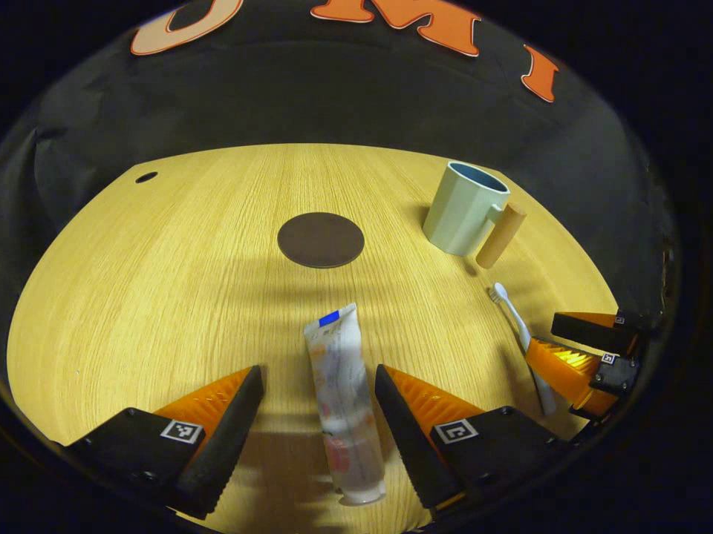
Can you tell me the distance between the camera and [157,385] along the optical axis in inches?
4.39

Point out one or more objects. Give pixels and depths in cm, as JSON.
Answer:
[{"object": "flat round dark brown coaster", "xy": [321, 239], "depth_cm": 25.4}, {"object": "pale wood-grain bench", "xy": [154, 282], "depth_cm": 17.3}]

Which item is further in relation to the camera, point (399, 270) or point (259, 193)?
point (259, 193)

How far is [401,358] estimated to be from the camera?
0.572ft

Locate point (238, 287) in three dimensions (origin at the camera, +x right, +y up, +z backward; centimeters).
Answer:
(-10.5, -2.0, -19.2)

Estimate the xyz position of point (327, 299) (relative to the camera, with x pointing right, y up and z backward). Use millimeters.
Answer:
(-24, -31, -201)

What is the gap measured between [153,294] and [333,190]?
0.29m

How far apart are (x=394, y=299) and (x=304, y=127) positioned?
1.506 feet

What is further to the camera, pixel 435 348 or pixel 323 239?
pixel 323 239

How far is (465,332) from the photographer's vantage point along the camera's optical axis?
0.660 feet

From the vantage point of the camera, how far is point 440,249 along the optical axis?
0.906ft

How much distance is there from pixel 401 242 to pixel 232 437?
0.26 m

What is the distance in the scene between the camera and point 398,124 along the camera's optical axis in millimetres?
464

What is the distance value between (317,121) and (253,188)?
10.32 inches

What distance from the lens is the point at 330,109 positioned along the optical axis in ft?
1.32

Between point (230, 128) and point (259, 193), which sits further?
point (230, 128)

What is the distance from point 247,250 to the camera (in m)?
0.23

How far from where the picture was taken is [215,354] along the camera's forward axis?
0.15 metres
